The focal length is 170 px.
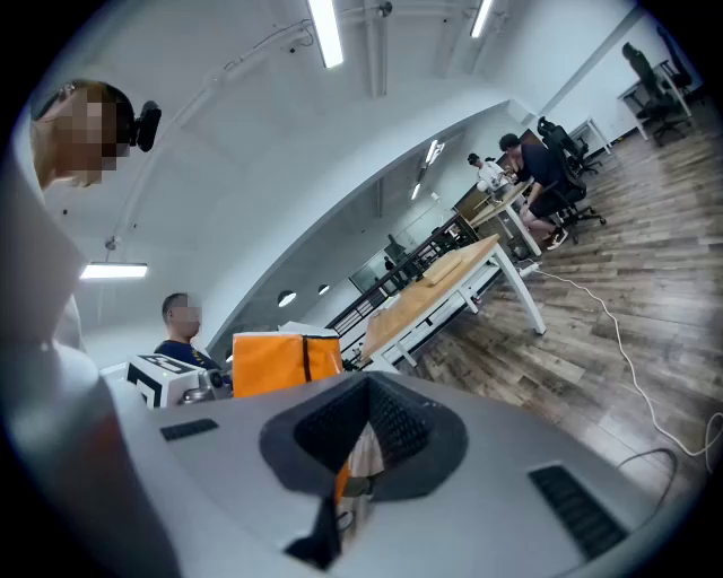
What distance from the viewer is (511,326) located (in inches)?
44.36

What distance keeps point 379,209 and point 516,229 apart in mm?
4657

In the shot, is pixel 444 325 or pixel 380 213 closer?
pixel 444 325

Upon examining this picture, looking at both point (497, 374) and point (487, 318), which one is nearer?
point (497, 374)

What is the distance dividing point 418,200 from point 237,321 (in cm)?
826.0

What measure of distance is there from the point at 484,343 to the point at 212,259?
3755 mm

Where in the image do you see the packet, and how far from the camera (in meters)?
(284, 360), 0.115 meters

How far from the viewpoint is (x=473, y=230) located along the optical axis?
202.0cm

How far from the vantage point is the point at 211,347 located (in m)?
2.40

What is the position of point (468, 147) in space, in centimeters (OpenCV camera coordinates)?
(314.0, -436.7, 386.5)

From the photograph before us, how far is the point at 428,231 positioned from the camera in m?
6.14

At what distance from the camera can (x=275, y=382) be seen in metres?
0.11

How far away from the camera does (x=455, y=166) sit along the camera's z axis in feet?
15.88

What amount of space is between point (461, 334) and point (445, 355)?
0.942 ft

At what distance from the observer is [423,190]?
19.602ft

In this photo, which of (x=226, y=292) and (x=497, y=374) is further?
(x=226, y=292)

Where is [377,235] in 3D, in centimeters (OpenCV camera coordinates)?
(44.4, -202.0, 622.1)

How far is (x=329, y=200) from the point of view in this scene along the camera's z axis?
2067 millimetres
